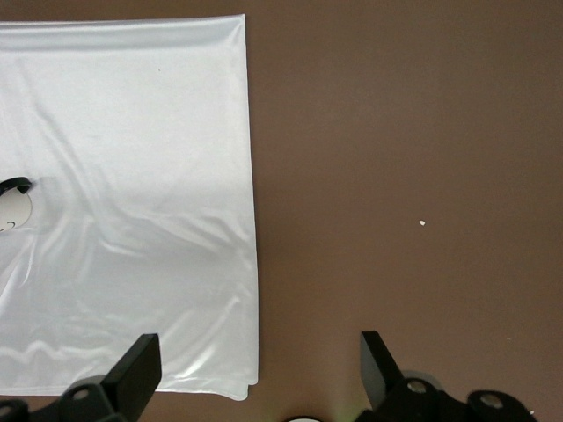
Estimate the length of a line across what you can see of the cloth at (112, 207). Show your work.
Physical span ≈ 40.7 cm
Edge pixels: (33, 207), (252, 207)
Apparent span = 252 − 33 = 219 px
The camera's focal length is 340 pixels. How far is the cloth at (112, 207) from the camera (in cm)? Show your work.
Depth = focal length × physical span / apparent span = 340 × 40.7 / 219 = 63.2 cm
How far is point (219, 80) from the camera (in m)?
0.568
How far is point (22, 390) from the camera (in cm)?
70.8
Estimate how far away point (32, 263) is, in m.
0.647
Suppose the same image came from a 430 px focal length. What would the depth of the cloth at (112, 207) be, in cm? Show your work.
Depth = focal length × physical span / apparent span = 430 × 40.7 / 219 = 79.9 cm
